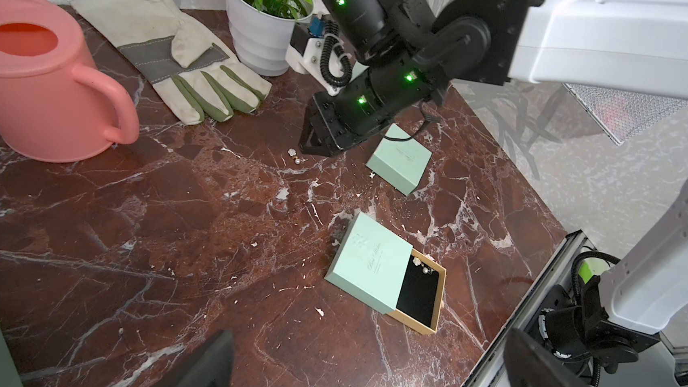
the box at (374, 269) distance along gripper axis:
210 mm
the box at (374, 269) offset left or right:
right 8 mm
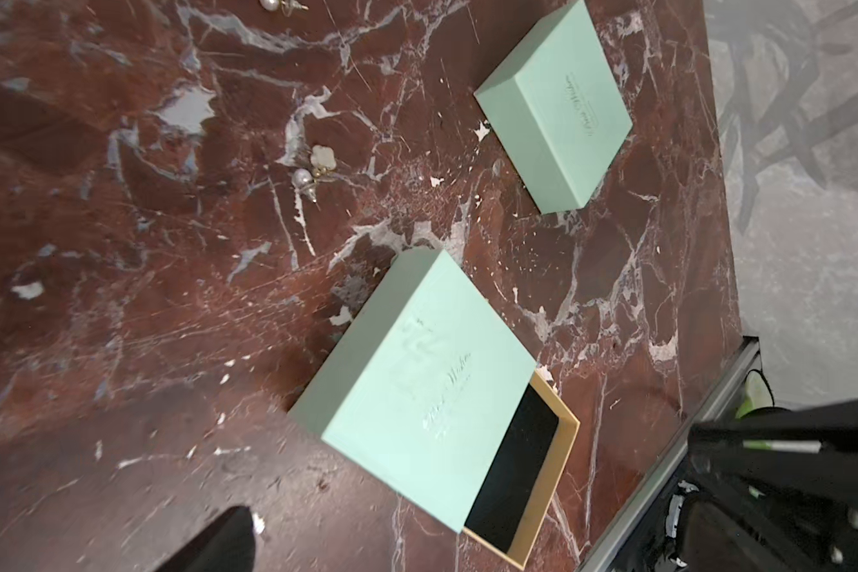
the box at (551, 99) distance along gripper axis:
217 mm
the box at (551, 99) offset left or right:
right 50 mm
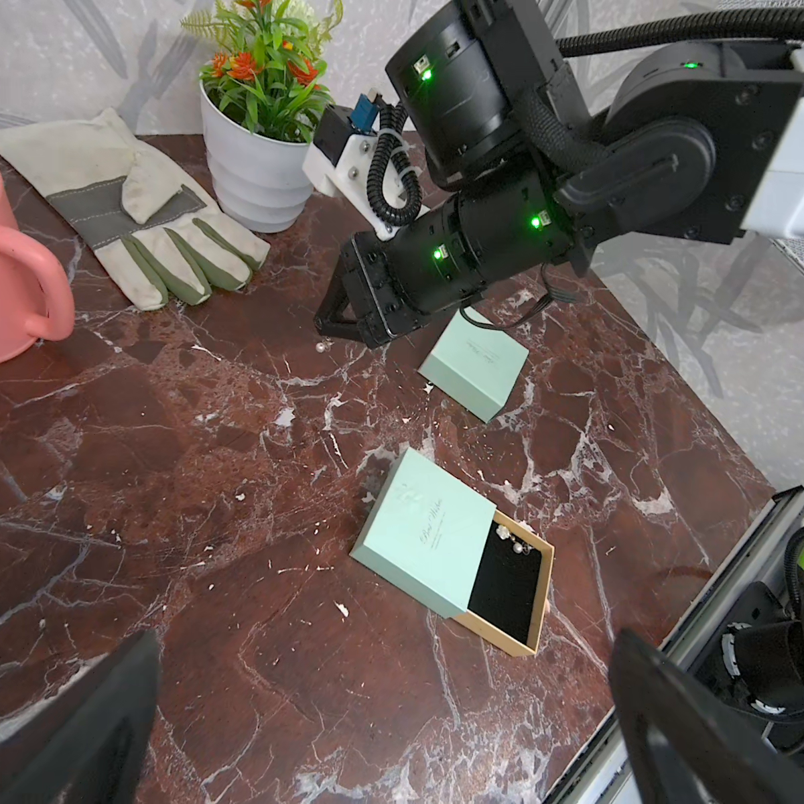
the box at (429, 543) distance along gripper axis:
207 mm
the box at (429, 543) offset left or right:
right 36 mm
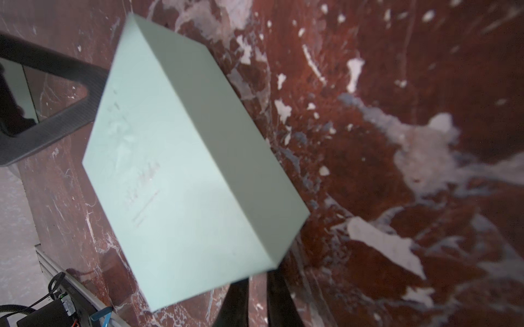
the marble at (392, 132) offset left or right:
right 45 mm
